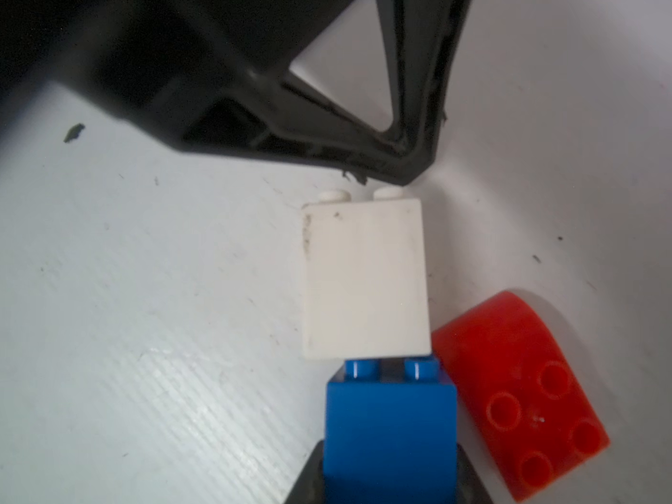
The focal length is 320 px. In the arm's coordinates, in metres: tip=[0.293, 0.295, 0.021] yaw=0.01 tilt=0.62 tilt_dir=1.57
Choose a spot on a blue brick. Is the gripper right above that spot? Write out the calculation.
Blue brick: at (391, 426)
Where the gripper would land: (386, 459)
Error right in the image ≈ 0.001 m
Error up in the image ≈ 0.013 m
Image right, in the arm's axes = (cos(yaw), sin(yaw)) = (cos(0.01), sin(0.01)) = (1.000, 0.010)
Image up, in the arm's axes = (-sin(yaw), cos(yaw)) = (-0.010, 1.000)
Move = error right * image right + error up * image up = 0.001 * (1.000, 0.010) + 0.013 * (-0.010, 1.000) = (0.001, 0.013) m
Target = tip + move = (0.293, 0.295) + (0.001, 0.013) = (0.294, 0.308) m
Length of the move = sqrt(0.001^2 + 0.013^2) = 0.013 m
Lined up (within 0.02 m)? 0.013 < 0.02, so yes
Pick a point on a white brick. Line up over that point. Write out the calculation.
White brick: at (364, 277)
Where the gripper would land: (386, 459)
Error right in the image ≈ -0.007 m
Error up in the image ≈ 0.048 m
Image right, in the arm's axes = (cos(yaw), sin(yaw)) = (cos(0.01), sin(0.01)) = (1.000, 0.010)
Image up, in the arm's axes = (-sin(yaw), cos(yaw)) = (-0.010, 1.000)
Move = error right * image right + error up * image up = -0.007 * (1.000, 0.010) + 0.048 * (-0.010, 1.000) = (-0.007, 0.048) m
Target = tip + move = (0.293, 0.295) + (-0.007, 0.048) = (0.286, 0.343) m
Length of the move = sqrt((-0.007)^2 + 0.048^2) = 0.049 m
Lined up already (within 0.02 m)? 0.049 >= 0.02, so no
